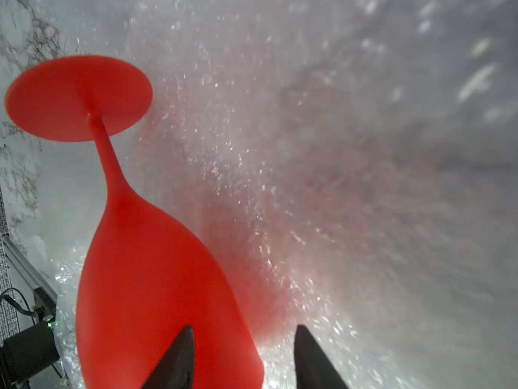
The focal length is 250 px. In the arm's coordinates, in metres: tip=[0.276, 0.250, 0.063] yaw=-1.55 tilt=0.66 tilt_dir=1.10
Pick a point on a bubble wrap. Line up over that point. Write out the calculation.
Bubble wrap: at (370, 139)
Spot straight below the gripper: (302, 284)
Error right in the picture ≈ 0.029 m
Error up in the picture ≈ 0.071 m
Picture right, in the arm's axes = (cos(yaw), sin(yaw)) = (cos(-1.55), sin(-1.55)) = (0.021, -1.000)
Picture up, in the arm's axes = (-sin(yaw), cos(yaw)) = (1.000, 0.021)
Move = error right · picture right + error up · picture up = 0.029 · (0.021, -1.000) + 0.071 · (1.000, 0.021) = (0.072, -0.028) m
New position = tip + move = (0.276, 0.250) + (0.072, -0.028) = (0.348, 0.222) m
Length of the move = √(0.072² + (-0.028)²) = 0.077 m
Lined up to begin with (within 0.02 m)? 0.077 ≥ 0.02, so no
